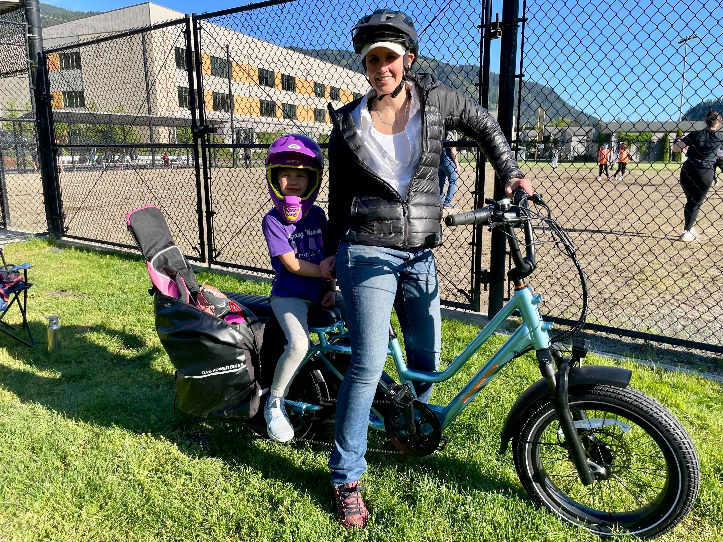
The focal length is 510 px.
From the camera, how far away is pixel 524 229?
215cm

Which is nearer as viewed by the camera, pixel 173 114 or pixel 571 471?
pixel 571 471

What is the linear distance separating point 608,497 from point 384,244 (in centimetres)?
165

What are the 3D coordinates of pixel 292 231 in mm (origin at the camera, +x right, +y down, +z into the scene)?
(-368, -211, 2727)

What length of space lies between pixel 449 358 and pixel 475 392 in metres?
1.55

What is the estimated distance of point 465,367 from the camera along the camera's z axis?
155 inches

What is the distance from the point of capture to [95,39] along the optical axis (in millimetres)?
7180

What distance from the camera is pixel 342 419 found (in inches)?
94.7

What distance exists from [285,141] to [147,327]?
2979 mm

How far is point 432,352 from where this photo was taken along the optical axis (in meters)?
2.72

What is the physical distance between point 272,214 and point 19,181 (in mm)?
27903

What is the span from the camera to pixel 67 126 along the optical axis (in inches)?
846

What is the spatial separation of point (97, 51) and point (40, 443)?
32.9 m

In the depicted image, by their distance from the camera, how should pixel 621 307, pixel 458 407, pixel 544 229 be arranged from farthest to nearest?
pixel 621 307 → pixel 458 407 → pixel 544 229

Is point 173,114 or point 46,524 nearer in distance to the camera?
point 46,524

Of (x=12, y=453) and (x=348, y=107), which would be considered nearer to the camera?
(x=348, y=107)

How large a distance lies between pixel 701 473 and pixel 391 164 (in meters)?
2.28

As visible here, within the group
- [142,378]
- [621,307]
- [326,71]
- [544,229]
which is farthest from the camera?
[326,71]

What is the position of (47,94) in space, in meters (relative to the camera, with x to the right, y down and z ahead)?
(-4.92, -2.76, 7.98)

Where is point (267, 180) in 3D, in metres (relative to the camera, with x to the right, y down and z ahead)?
(-0.50, -0.48, 2.71)

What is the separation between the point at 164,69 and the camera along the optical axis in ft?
90.4

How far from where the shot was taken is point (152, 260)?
3002mm

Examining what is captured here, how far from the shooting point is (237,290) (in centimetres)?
575
